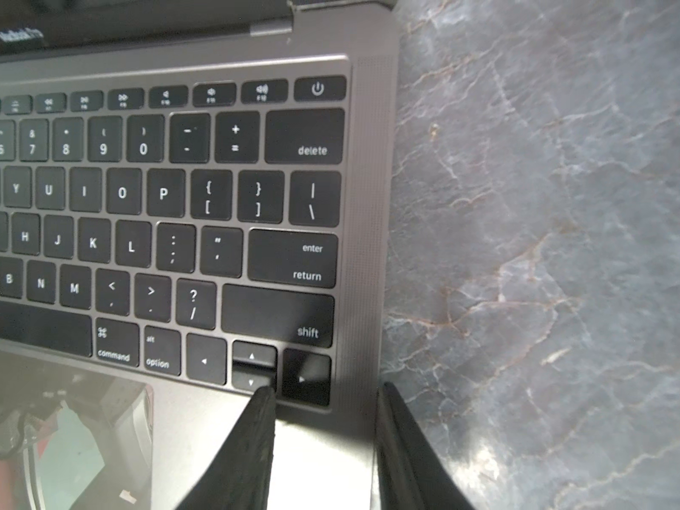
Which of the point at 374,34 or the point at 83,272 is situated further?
the point at 83,272

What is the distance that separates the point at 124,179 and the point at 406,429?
0.128 meters

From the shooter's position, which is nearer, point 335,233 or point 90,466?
point 335,233

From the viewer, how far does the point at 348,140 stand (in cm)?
9.4

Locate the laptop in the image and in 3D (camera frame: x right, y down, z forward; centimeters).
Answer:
(367,221), at (0.9, -1.0, 9.4)

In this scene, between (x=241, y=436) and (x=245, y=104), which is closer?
(x=241, y=436)

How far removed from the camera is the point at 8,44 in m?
0.110

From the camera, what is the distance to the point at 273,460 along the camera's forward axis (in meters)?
0.103

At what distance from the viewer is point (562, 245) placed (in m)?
0.090

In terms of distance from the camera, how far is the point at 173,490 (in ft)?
0.371

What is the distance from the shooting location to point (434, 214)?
0.096 metres

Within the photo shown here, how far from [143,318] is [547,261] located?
0.144 m

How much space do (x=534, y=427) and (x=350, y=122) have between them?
4.24 inches

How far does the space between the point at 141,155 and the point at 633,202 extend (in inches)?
6.45

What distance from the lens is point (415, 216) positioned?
0.097 m

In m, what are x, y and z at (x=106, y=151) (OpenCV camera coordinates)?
(-0.094, -0.039, 0.108)

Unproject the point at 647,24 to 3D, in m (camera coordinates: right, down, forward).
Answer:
(0.086, -0.060, 0.084)

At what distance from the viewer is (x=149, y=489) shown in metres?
0.116
